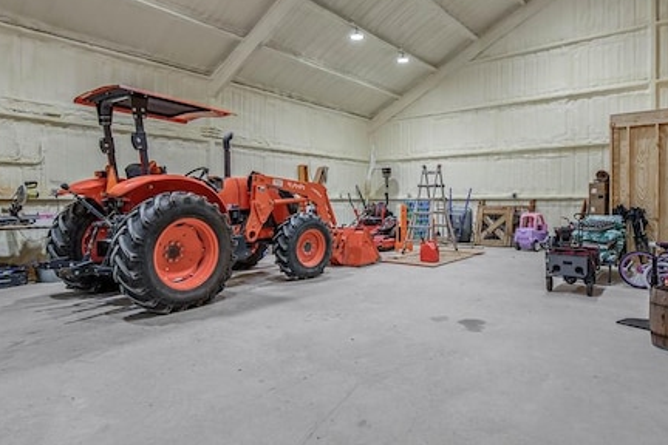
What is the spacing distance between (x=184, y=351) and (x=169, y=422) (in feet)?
3.52

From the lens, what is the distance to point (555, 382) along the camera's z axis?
2534 mm

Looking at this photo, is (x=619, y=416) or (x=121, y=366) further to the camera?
(x=121, y=366)

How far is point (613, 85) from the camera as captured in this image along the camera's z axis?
31.9 ft

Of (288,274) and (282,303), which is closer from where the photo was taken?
(282,303)

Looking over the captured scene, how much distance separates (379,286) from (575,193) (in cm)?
739

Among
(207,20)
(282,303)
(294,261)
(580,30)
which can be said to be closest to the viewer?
(282,303)

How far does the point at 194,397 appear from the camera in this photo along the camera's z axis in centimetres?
246

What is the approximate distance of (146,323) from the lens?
3953 millimetres

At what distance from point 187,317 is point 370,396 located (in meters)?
2.35

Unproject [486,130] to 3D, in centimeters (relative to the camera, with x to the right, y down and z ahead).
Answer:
(433, -262, 1183)

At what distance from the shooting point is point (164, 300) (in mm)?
4106

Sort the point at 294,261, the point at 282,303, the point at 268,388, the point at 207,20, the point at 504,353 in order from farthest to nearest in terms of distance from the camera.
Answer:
1. the point at 207,20
2. the point at 294,261
3. the point at 282,303
4. the point at 504,353
5. the point at 268,388

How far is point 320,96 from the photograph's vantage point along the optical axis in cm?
1212

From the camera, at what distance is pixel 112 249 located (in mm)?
3944

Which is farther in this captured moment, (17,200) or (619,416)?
(17,200)

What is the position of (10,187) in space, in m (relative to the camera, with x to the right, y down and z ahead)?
(-5.04, -0.56, 6.92)

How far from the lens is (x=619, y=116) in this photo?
7.11 meters

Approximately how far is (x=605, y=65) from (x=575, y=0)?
1907 mm

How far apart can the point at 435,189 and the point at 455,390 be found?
33.3 feet

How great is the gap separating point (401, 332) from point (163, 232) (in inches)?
94.5

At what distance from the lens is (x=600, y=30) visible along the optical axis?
32.7 ft

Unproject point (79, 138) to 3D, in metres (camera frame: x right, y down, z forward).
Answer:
(-4.43, -1.49, 7.65)
